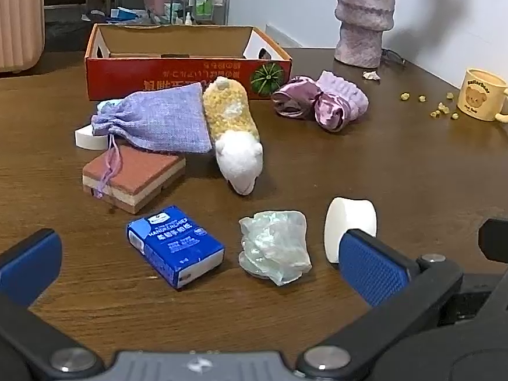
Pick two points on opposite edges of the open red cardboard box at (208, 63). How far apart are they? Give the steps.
Real size ≈ 32.8 cm
Endpoints: (84, 63), (291, 63)
Size in pixels = 291 - 84 = 207 px
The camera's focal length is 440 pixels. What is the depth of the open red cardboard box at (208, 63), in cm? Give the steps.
Distance = focal length · real size / size in pixels = 440 · 32.8 / 207 = 69.7 cm
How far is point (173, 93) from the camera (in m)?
0.502
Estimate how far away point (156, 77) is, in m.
0.671
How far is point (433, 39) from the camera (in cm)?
96.1
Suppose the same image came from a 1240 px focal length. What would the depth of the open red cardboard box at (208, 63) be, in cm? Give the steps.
Distance = focal length · real size / size in pixels = 1240 · 32.8 / 207 = 196.5 cm
